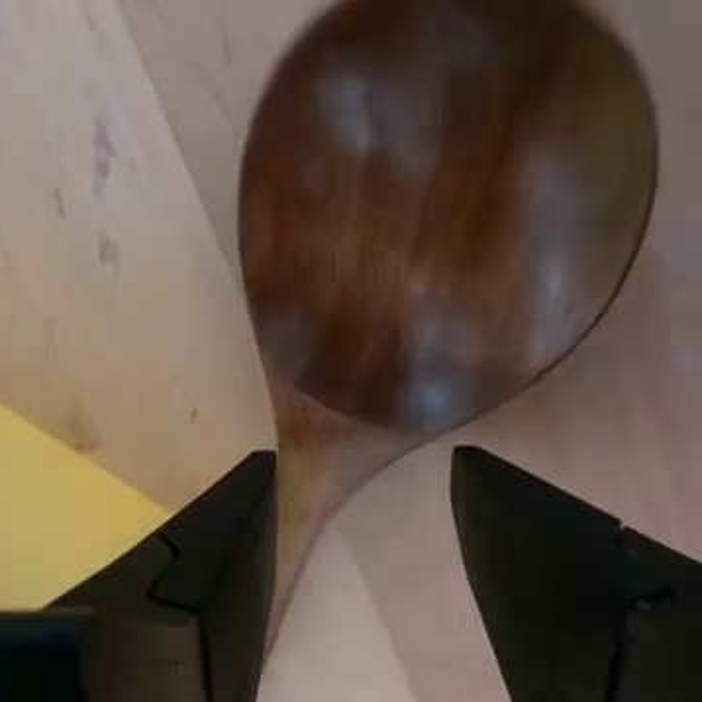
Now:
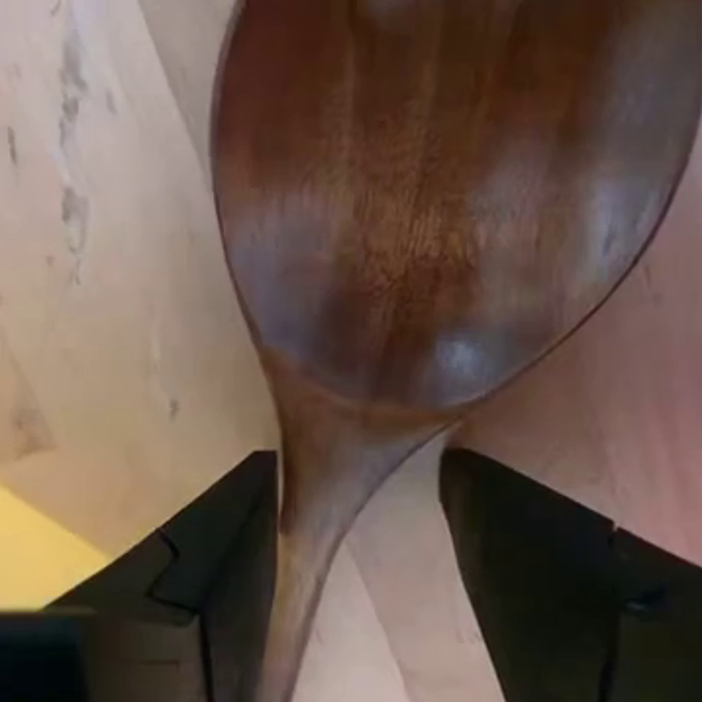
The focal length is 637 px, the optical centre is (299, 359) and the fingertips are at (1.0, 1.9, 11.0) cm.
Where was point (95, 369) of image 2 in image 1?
[129, 382]
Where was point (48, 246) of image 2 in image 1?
[88, 281]
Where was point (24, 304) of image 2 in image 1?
[72, 329]
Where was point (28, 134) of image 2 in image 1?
[71, 193]
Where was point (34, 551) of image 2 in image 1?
[97, 519]
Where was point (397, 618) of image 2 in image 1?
[395, 610]
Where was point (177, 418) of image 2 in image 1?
[196, 422]
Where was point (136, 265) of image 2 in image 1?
[159, 297]
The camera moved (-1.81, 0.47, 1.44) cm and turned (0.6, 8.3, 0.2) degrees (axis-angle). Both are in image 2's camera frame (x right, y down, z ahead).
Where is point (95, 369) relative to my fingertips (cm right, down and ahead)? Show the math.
Same point in image 1: (129, 382)
Lens distortion: small
Corrected for the turn = (129, 382) rotated by (-0.6, -8.3, -0.2) degrees = (25, 391)
Disparity in x = 25 - 95 = -70 px
Pixels from centre = 25 - 299 = -274 px
Depth = (focal length * move right - pixels from centre * move ahead) / disparity = (637 * (-1.81) - (-274) * 1.44) / (-70) = (-1152.97 - (-394.56)) / (-70) = -758.41 / (-70) = 10.8 cm
Right of the camera = (x - centre x) * depth / focal length = (95 - 299) * 10.8 / 637 = -3.5 cm
Down from the camera = (y - centre y) * depth / focal length = (369 - 359) * 10.8 / 637 = 0.2 cm
Offset = (right, down, depth) - fingertips = (-3.5, 0.2, 10.8) - (1.0, 1.9, 11.0) = (-4.5, -1.7, -0.2) cm
If I closed now, would that point be between the fingertips? maybe
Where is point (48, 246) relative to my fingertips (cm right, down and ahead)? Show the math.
Same point in image 1: (88, 281)
Lens distortion: small
Corrected for the turn = (88, 281) rotated by (-0.6, -8.3, -0.2) degrees = (-20, 284)
Disparity in x = -20 - 48 = -68 px
Pixels from centre = -20 - 299 = -319 px
Depth = (focal length * move right - pixels from centre * move ahead) / disparity = (637 * (-1.81) - (-319) * 1.44) / (-68) = (-1152.97 - (-459.36)) / (-68) = -693.61 / (-68) = 10.2 cm
Right of the camera = (x - centre x) * depth / focal length = (48 - 299) * 10.2 / 637 = -4.0 cm
Down from the camera = (y - centre y) * depth / focal length = (246 - 359) * 10.2 / 637 = -1.8 cm
Offset = (right, down, depth) - fingertips = (-4.0, -1.8, 10.2) - (1.0, 1.9, 11.0) = (-5.0, -3.7, -0.8) cm
If I closed now, would that point be between the fingertips? no
